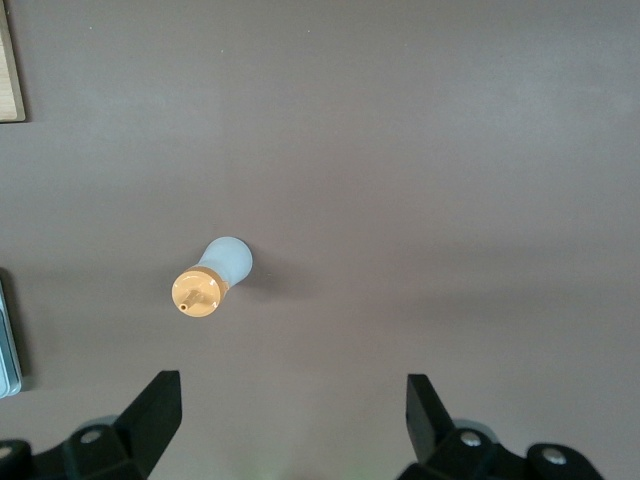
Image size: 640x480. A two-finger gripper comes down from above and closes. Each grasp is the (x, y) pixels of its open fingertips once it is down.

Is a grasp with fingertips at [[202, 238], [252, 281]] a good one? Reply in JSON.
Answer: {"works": false, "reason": "slips"}

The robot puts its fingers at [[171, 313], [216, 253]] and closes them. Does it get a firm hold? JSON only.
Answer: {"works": true}

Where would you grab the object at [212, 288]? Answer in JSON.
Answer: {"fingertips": [[176, 264], [227, 308]]}

